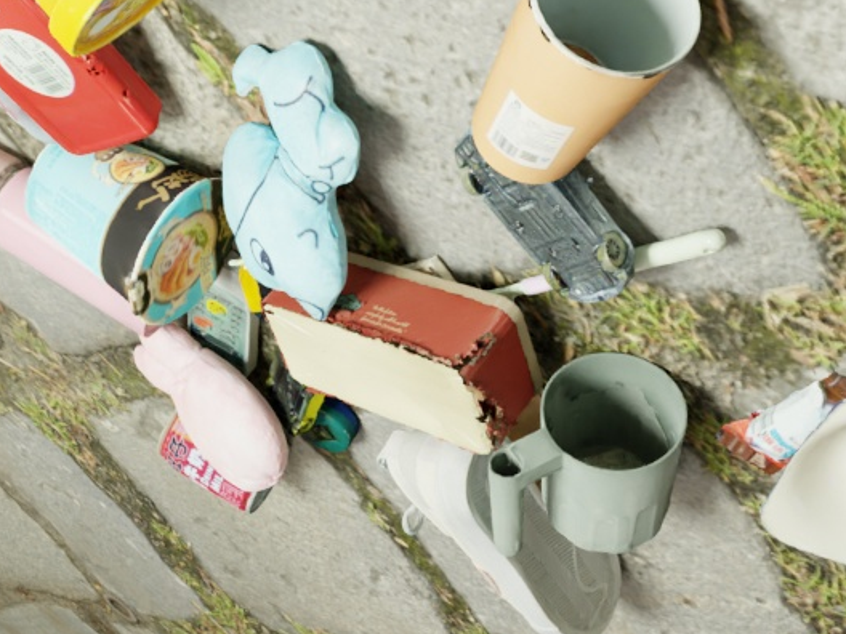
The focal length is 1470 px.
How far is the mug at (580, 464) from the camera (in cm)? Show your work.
Endpoints: (594, 353), (594, 552)
True size ≈ 12.1 cm
Apparent size = 552 − 353 = 199 px
Distance from the camera = focal length × true size / apparent size = 1470 × 12.1 / 199 = 89.4 cm
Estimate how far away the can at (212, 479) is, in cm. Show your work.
Endpoints: (162, 434), (260, 506)
True size ≈ 10.0 cm
Apparent size = √((260 − 162)² + (506 − 434)²) = 122 px
Distance from the camera = focal length × true size / apparent size = 1470 × 10.0 / 122 = 120.5 cm
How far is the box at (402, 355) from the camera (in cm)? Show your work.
Endpoints: (266, 296), (537, 400)
True size ≈ 18.1 cm
Apparent size = √((537 − 266)² + (400 − 296)²) = 290 px
Distance from the camera = focal length × true size / apparent size = 1470 × 18.1 / 290 = 91.7 cm
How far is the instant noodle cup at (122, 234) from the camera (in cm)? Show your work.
Endpoints: (25, 208), (217, 208)
True size ≈ 13.0 cm
Apparent size = 217 − 25 = 192 px
Distance from the camera = focal length × true size / apparent size = 1470 × 13.0 / 192 = 99.5 cm
